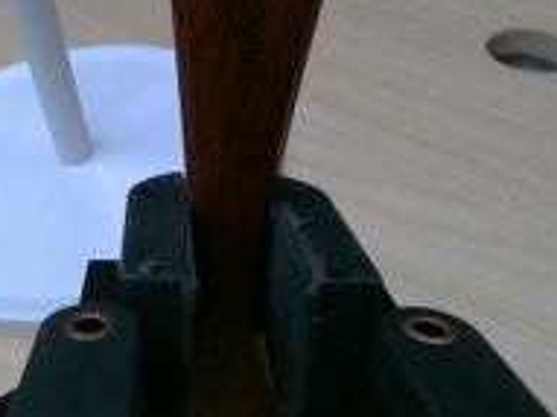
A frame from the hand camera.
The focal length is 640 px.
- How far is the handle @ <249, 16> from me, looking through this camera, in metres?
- 0.072 metres
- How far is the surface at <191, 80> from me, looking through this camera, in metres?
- 0.078 metres
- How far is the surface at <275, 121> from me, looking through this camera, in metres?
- 0.082 metres
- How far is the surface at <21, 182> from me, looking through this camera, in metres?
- 0.309 metres
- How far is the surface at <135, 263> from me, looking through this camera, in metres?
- 0.074 metres
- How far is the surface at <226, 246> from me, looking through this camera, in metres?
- 0.092 metres
